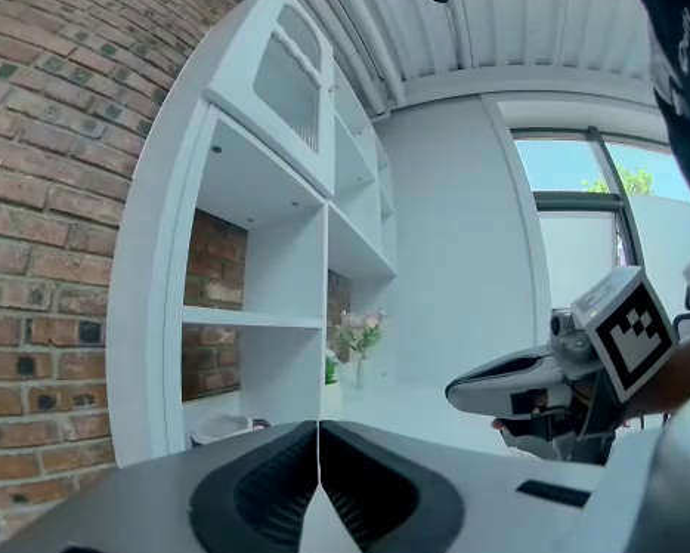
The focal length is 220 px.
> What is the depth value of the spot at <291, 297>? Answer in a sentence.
It's 0.431 m away.
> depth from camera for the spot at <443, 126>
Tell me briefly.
1.452 m.
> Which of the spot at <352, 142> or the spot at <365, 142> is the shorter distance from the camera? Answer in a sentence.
It looks like the spot at <352, 142> is nearer.
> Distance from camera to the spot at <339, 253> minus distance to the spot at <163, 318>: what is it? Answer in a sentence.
It's 0.641 m farther away.
